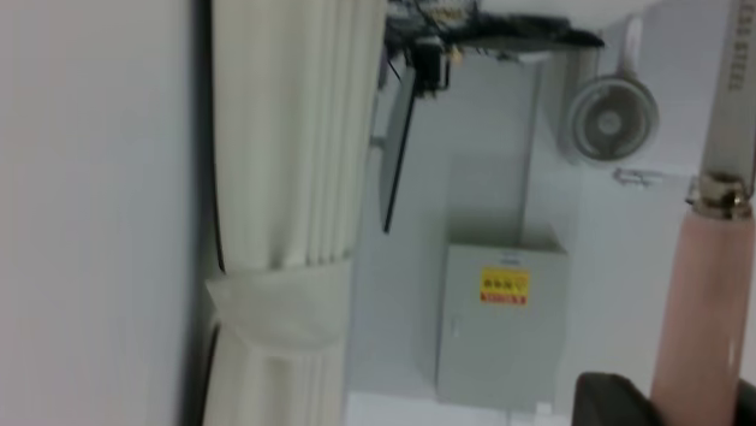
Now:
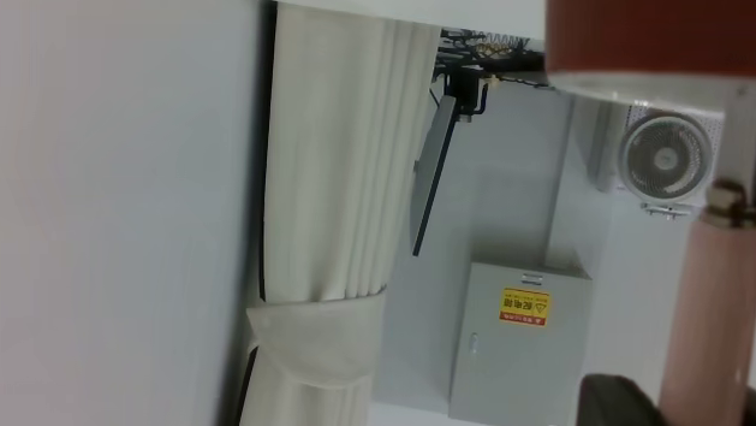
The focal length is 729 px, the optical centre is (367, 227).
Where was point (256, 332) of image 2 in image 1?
[217, 305]
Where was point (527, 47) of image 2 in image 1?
[481, 10]
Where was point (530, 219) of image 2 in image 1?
[503, 198]
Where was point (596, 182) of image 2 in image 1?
[566, 155]
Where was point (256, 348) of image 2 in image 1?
[218, 323]
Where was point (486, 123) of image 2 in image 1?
[451, 101]
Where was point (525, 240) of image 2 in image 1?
[500, 219]
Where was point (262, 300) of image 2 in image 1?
[221, 271]
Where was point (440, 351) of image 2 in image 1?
[423, 338]
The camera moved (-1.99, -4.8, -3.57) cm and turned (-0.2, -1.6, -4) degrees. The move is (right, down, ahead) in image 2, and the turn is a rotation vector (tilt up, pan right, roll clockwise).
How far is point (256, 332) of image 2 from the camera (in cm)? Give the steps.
In image 1: (217, 305)
Lens distortion: small
With the camera's turn undone = (217, 305) rotated by (0.2, 1.6, 4) degrees = (233, 292)
Shift in y = 292 - 332 = -40 px
Pixels from centre = 292 - 227 = 65 px
Depth = (focal length · move down - pixels from centre · move ahead) / shift = (729 · (-4.8) - 65 · (-3.57)) / (-40) = (-3499.2 - (-232.05)) / (-40) = -3267.15 / (-40) = 81.7 cm
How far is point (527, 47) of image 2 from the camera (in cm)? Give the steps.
In image 1: (481, 10)
Lens distortion: small
With the camera's turn undone = (481, 10) rotated by (0.2, 1.6, 4) degrees = (517, 15)
Shift in y = 15 - 47 = -32 px
Pixels from centre = 15 - 227 = -212 px
Depth = (focal length · move down - pixels from centre · move ahead) / shift = (729 · (-4.8) - (-212) · (-3.57)) / (-32) = (-3499.2 - 756.84) / (-32) = -4256.04 / (-32) = 133.0 cm
